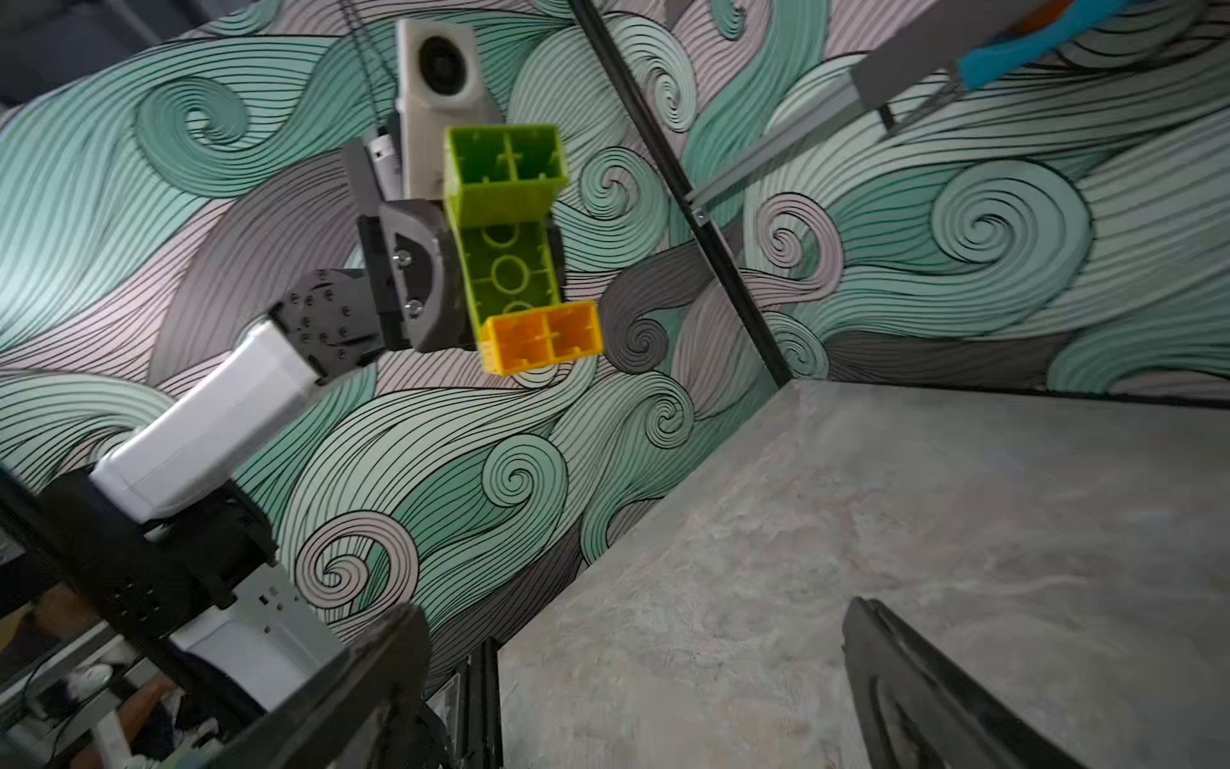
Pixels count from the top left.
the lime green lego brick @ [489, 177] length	1.3 inches
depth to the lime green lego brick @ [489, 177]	4.7 inches
